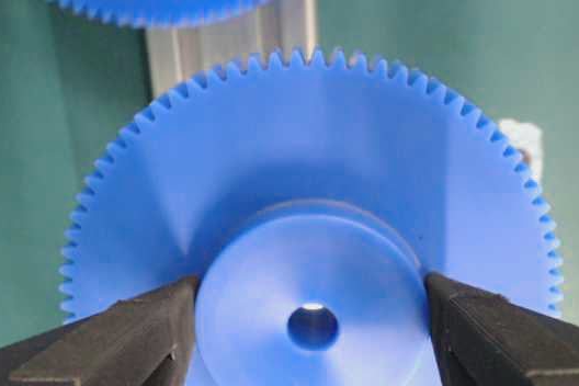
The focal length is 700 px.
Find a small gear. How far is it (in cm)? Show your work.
Pixel: (308, 185)
Opposite edges: (192, 362), (507, 140)
Apparent size = sqrt((507 - 192)^2 + (362 - 140)^2) = 385 px
Actual size: about 9.0 cm
Depth = focal length * actual size / apparent size = 700 * 9.0 / 385 = 16.4 cm
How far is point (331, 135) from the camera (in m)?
0.157
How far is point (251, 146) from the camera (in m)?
0.158
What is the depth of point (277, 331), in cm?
15.7
